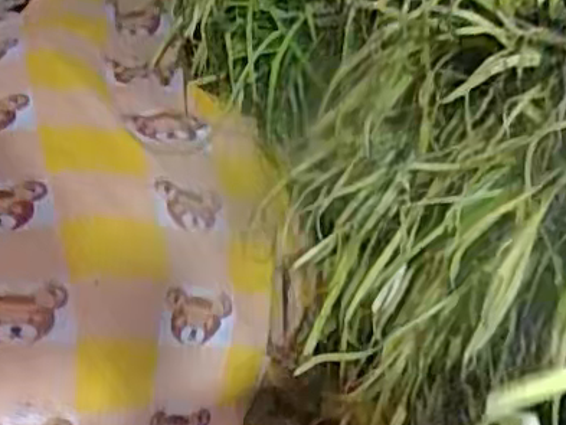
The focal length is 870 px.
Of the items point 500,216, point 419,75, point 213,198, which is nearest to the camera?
point 500,216

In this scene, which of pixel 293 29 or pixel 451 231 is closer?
pixel 451 231

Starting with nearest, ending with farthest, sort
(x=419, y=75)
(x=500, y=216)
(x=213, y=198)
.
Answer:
(x=500, y=216) → (x=419, y=75) → (x=213, y=198)

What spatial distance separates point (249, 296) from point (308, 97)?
0.244 metres

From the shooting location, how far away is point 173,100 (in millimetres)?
981

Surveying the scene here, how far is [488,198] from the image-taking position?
70.2cm

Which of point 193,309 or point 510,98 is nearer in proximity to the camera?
point 510,98

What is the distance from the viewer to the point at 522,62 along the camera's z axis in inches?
26.51

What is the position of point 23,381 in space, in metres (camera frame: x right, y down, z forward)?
(-0.216, 0.141, 0.702)

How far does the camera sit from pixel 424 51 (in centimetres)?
76.3

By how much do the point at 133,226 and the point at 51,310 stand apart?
145 mm

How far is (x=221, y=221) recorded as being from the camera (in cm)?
90.5

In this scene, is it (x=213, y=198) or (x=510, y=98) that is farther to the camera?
(x=213, y=198)

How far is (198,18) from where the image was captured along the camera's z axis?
880mm

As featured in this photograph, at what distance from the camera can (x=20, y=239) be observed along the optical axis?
743 mm

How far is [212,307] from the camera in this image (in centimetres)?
87.6

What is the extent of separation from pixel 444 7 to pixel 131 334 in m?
0.395

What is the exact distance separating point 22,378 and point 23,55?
0.381 meters

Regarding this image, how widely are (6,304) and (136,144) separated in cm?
23.8

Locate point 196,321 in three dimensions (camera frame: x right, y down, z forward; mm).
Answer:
(-85, 108, 847)

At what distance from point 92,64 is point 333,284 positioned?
35.4 centimetres

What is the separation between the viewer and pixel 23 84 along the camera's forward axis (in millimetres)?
884

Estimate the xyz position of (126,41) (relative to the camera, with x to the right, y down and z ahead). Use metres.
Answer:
(-0.187, -0.205, 1.021)
